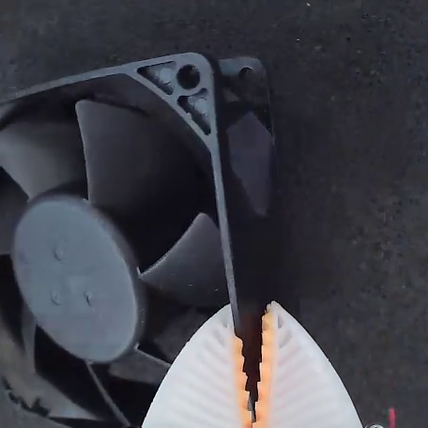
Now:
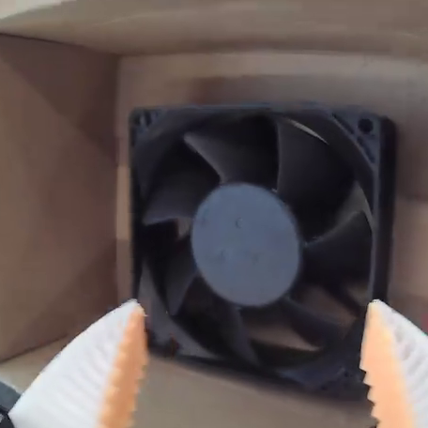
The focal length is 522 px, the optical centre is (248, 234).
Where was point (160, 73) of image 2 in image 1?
out of view
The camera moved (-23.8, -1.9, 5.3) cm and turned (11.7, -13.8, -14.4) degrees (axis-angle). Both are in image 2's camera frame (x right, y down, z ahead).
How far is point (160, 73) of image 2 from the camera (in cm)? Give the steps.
Match in image 1: out of view, so can't triangulate
Estimated depth ≈ 21.0 cm
